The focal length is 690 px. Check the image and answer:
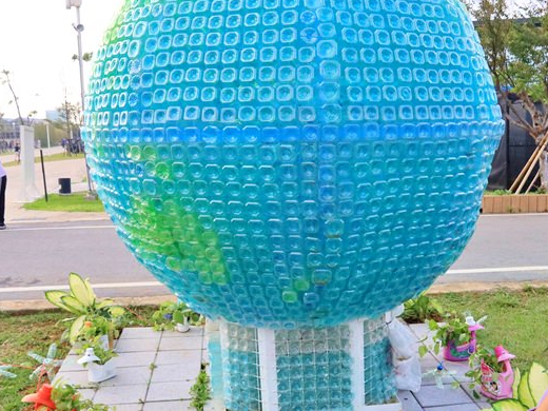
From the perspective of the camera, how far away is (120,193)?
3.52 m

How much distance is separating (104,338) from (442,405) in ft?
8.33

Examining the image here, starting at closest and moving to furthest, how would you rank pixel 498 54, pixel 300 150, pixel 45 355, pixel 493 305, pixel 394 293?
pixel 300 150
pixel 394 293
pixel 45 355
pixel 493 305
pixel 498 54

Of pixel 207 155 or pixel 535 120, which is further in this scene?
pixel 535 120

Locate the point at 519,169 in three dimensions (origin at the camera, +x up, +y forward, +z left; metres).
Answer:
(0.86, 16.14, -5.79)

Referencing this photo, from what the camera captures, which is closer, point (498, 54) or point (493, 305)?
point (493, 305)

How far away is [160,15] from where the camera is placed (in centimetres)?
333

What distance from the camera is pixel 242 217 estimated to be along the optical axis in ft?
10.4

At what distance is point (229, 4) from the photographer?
3.19m

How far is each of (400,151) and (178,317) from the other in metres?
3.27

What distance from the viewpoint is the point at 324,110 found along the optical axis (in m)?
2.96

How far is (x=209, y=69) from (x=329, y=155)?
65 centimetres

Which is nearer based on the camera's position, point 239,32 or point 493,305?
point 239,32

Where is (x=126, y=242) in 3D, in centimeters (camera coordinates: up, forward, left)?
(-21, 389, 81)

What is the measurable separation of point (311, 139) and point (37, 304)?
16.0 ft

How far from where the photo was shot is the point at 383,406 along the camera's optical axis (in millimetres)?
3966

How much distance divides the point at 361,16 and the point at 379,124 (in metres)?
0.50

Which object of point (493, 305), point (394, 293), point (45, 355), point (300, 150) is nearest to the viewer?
point (300, 150)

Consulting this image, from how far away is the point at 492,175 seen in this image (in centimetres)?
1629

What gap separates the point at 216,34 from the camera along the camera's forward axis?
3140 millimetres

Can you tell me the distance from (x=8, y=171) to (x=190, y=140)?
3105 cm

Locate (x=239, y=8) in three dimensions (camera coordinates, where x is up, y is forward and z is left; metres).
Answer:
(0.87, 3.16, 0.15)

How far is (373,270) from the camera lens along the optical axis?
131 inches
